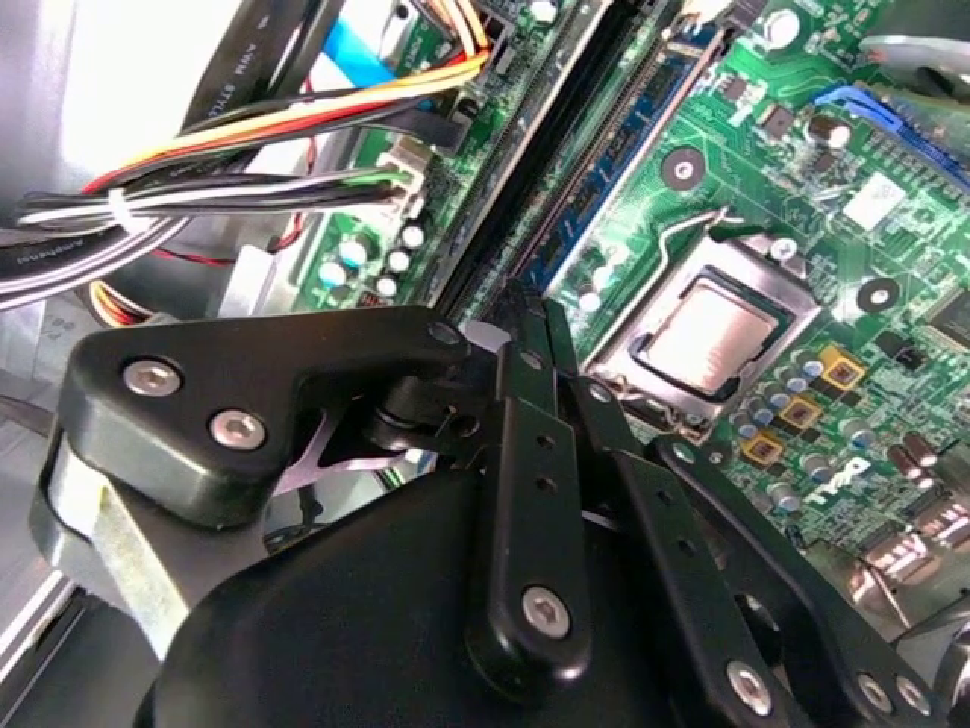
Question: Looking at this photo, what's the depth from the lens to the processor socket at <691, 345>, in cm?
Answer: 18.8

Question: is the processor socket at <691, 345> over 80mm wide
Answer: Nope.

